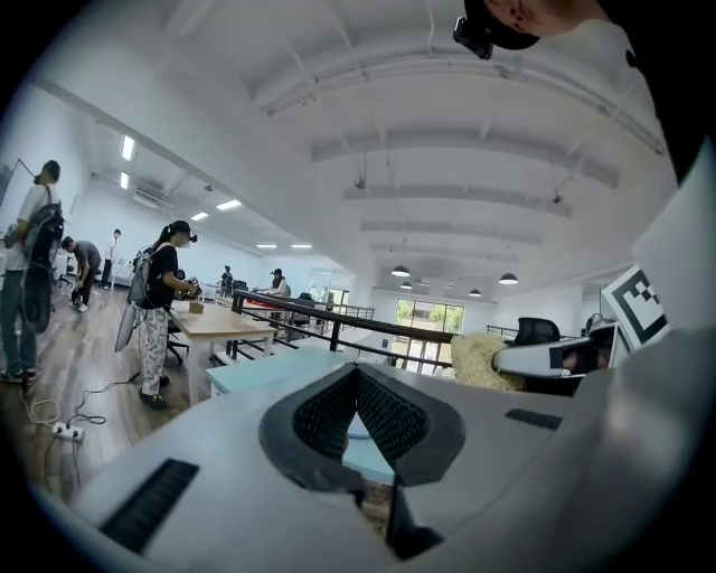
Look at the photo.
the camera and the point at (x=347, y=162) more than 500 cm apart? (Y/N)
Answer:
N
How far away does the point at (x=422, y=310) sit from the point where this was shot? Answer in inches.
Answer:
261.2 in
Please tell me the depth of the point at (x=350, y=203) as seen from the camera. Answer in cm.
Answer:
419.8 cm
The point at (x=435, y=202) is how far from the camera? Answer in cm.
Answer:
354.5 cm
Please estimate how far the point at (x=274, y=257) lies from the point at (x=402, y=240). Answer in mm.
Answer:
4930 mm
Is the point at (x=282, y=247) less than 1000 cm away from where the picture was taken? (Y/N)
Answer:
Y
